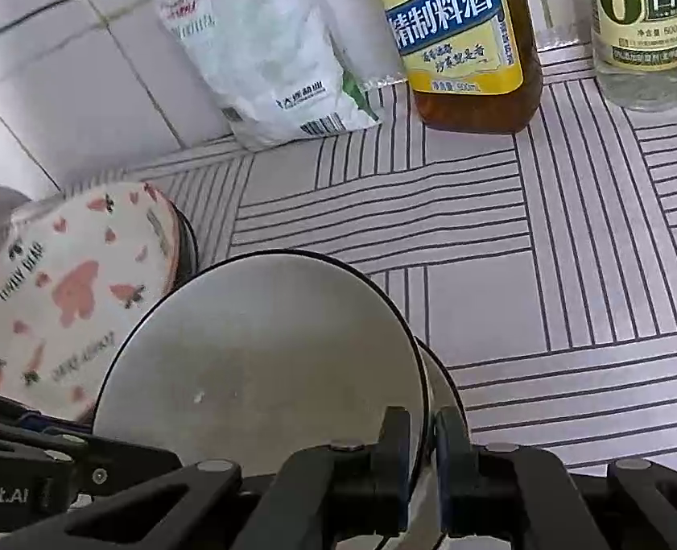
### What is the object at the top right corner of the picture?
A clear bottle with a label

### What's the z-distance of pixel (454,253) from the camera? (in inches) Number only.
12.2

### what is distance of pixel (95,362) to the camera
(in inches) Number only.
13.0

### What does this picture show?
A black gripper holds the edge of a white, dark-rimmed dish above a surface with a striped covering, with bottles and a bag near the wall.

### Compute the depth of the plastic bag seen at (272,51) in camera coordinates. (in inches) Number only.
13.9

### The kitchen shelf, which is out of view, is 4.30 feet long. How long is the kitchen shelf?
4.30 feet

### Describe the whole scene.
A black two-jawed gripper is pinching the rim of a round white dish with a dark edge, and another similar rim shows just behind it. The surface below has a pale covering with dark line patterns, and a white tiled wall is at the upper left. A white plastic bag, a brown bottle with a blue and yellow label, and a clear bottle stand along the back, while a strawberry and heart patterned item lies at the left.

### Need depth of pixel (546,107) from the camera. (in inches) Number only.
14.0

